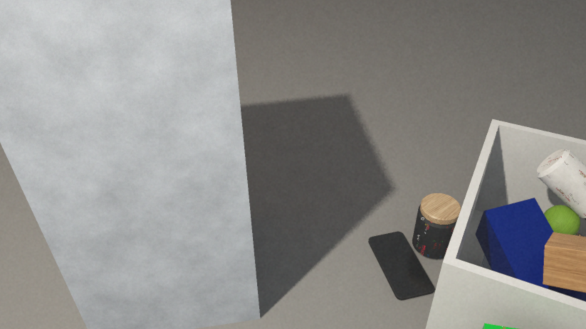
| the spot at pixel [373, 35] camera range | 174.4 cm |
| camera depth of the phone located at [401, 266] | 96.8 cm |
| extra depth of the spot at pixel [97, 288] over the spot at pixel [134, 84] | 20.1 cm |
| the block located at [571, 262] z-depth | 72.9 cm |
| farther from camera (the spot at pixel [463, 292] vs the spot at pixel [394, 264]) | the spot at pixel [394, 264] |
